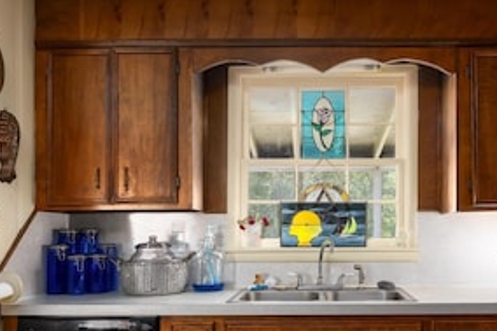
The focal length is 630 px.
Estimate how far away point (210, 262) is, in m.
3.334
